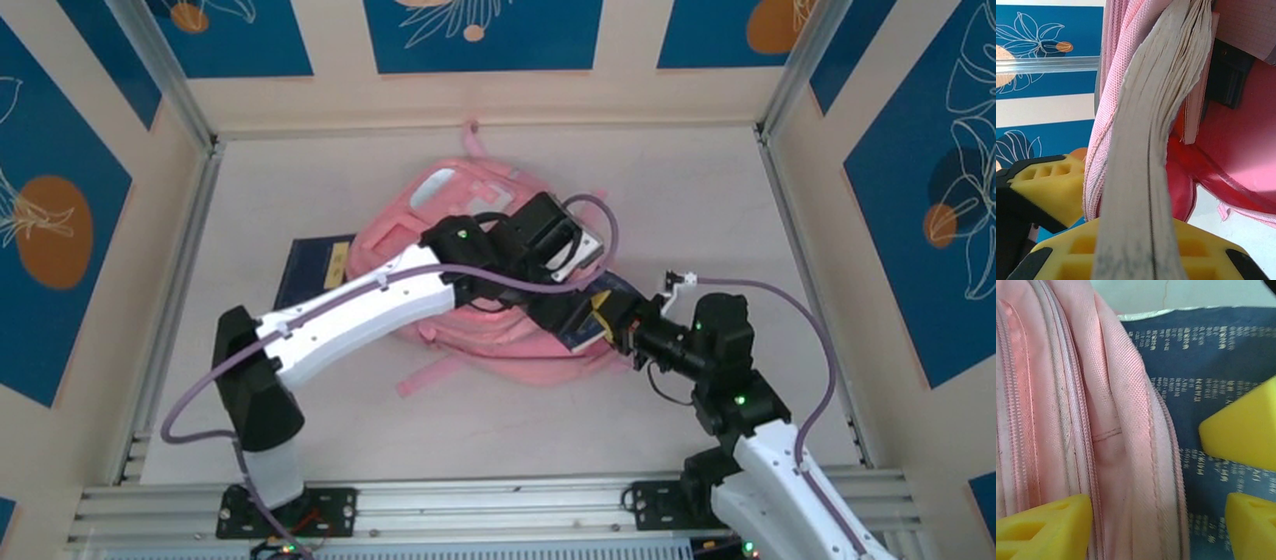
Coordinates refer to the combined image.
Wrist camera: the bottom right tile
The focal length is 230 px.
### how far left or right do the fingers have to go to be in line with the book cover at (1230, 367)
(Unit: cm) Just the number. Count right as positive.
3

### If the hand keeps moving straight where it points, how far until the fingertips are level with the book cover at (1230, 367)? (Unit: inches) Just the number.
1

